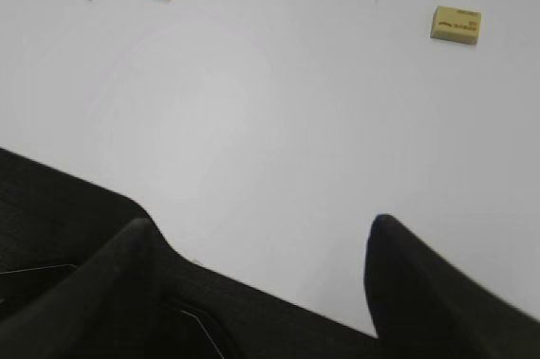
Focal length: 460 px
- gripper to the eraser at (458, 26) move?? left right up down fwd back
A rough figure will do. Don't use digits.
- One hundred forty-six millimetres to the right; nineteen millimetres up; two hundred forty-three millimetres forward
